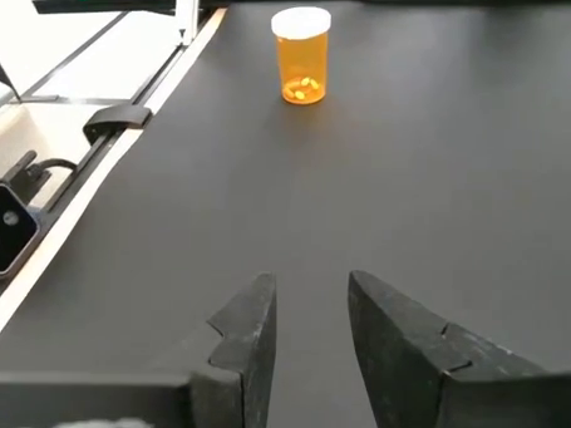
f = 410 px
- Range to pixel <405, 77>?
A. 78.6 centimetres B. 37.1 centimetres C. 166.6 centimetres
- B
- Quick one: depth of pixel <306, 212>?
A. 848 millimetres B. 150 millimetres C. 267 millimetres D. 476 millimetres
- C
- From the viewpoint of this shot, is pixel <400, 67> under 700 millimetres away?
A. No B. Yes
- B
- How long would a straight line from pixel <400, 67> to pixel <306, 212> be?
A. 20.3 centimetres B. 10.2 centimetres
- A
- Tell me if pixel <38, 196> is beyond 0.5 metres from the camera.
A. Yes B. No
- B
